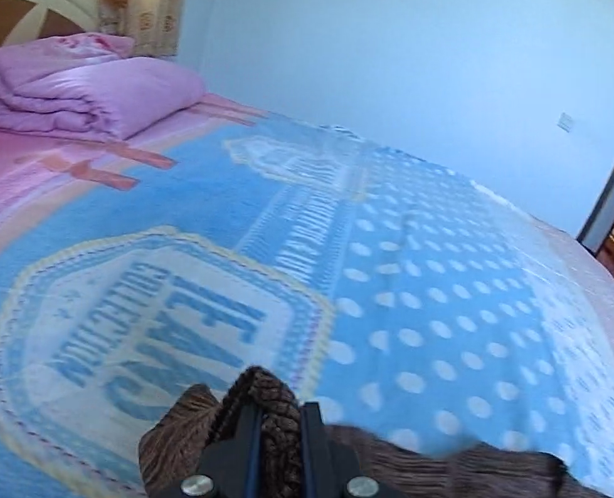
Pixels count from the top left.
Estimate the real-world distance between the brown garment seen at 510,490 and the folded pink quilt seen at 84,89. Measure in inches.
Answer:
Between the brown garment seen at 510,490 and the folded pink quilt seen at 84,89, the distance is 36.1 inches.
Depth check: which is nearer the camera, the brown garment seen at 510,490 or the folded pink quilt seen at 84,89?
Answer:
Between the brown garment seen at 510,490 and the folded pink quilt seen at 84,89, the lens is nearest to the brown garment.
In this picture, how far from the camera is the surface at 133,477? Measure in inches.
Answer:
Relative to the camera, the surface at 133,477 sits at a depth of 8.0 inches.
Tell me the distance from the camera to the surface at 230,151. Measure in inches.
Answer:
From the lens, the surface at 230,151 is about 29.9 inches away.
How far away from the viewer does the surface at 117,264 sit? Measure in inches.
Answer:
The surface at 117,264 has a depth from the camera of 15.0 inches.
